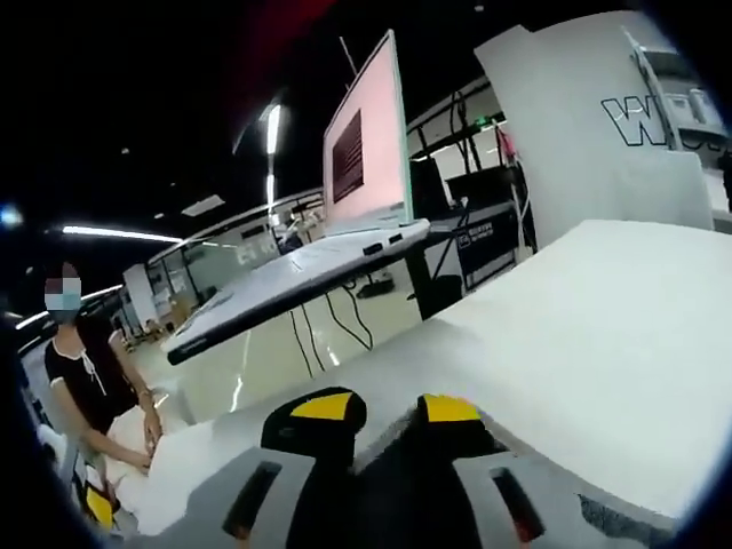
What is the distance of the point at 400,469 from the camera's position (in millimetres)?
90

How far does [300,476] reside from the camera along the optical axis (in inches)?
1.91
